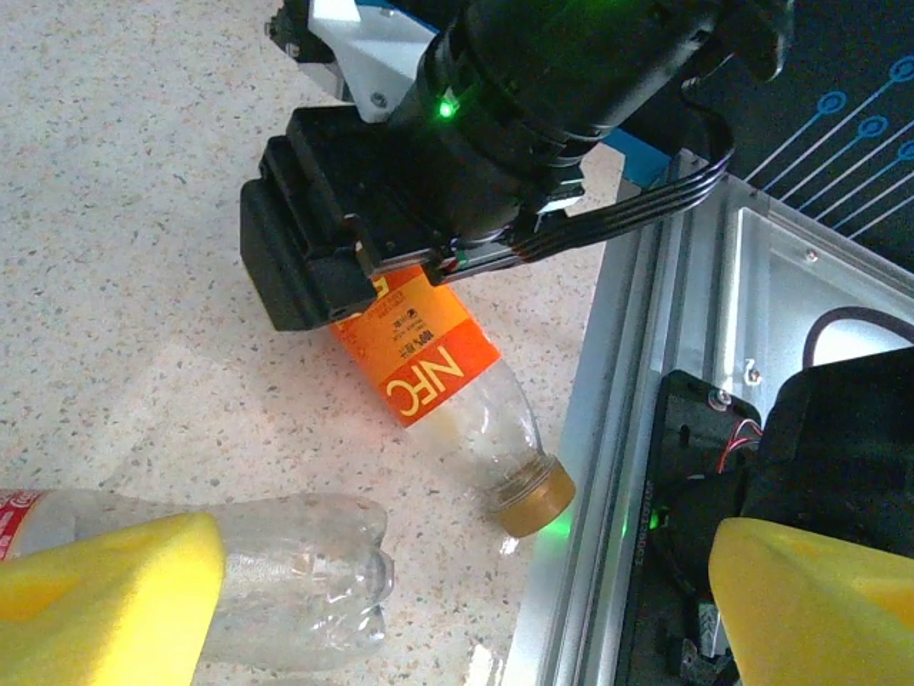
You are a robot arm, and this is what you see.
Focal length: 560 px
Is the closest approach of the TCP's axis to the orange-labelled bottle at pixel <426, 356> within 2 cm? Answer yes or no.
no

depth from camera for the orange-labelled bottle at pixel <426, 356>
24.1 cm

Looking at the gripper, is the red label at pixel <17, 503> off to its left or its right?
left

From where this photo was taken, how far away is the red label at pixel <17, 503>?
17.6 cm

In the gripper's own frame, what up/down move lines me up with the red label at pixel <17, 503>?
5.3 cm down

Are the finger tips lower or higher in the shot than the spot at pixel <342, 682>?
higher

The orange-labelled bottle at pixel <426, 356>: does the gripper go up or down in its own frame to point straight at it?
down

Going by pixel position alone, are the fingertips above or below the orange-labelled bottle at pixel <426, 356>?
below

